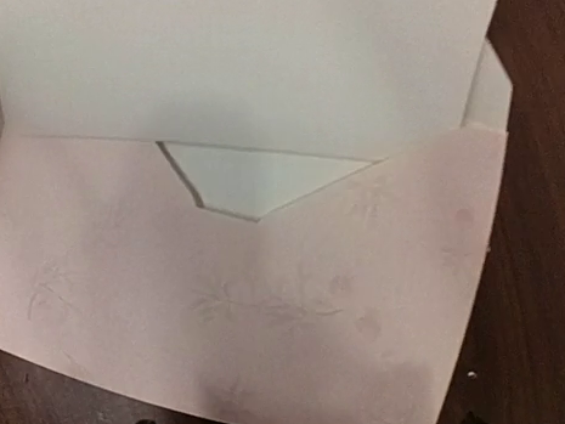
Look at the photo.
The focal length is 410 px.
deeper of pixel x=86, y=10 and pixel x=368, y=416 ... pixel x=368, y=416
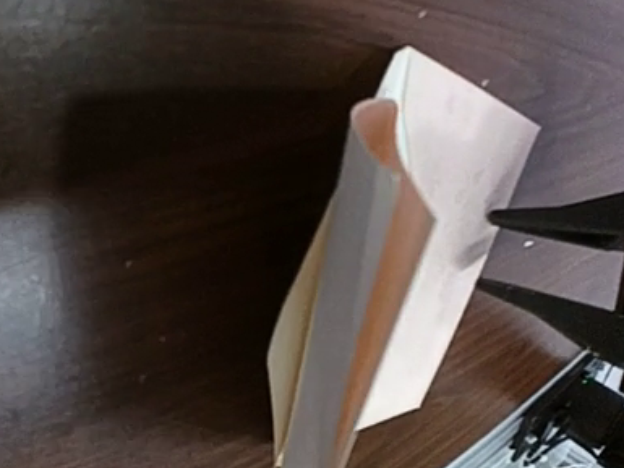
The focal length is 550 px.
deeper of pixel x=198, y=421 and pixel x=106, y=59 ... pixel x=198, y=421
